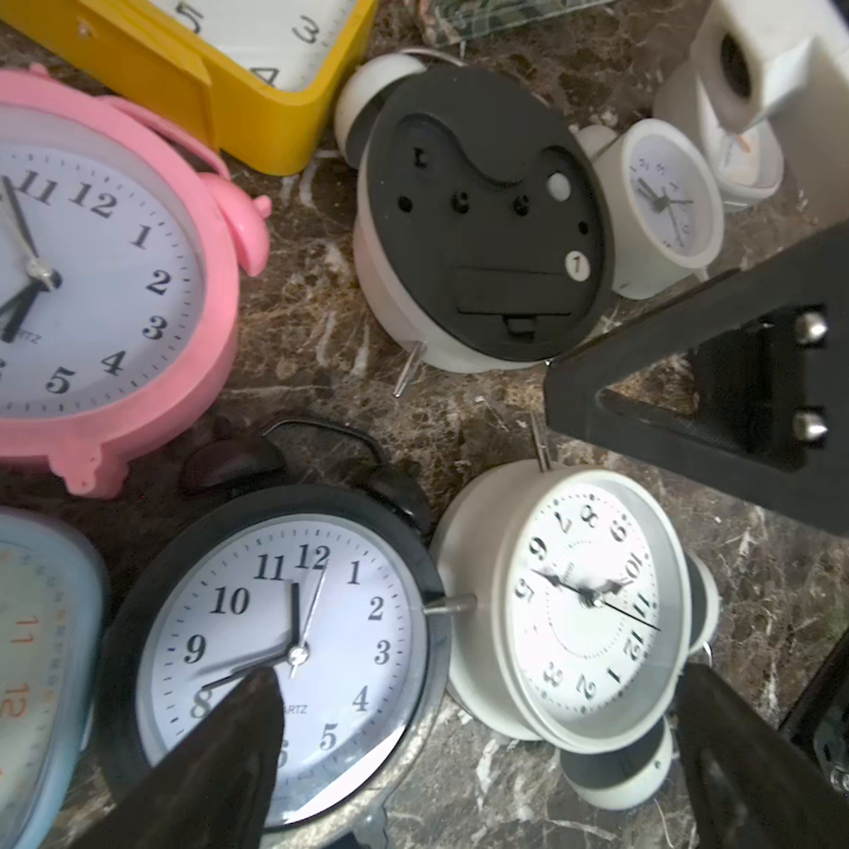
Input: Does the white twin-bell alarm clock seen at (585, 610) lie left or right of the jaws?
Output: right
Input: Along the tool's pointing axis, how far past the tip is the black round clock seen at (282, 647) in metres? Just the number.
Output: 0.048
Input: How far forward, along the gripper's axis, is the white twin-bell alarm clock seen at (585, 610) from the tips of the jaws in metres? Just the number.
Output: 0.078
Input: Say whether the black round clock seen at (282, 647) is left of the gripper. Yes or no?
Output: yes
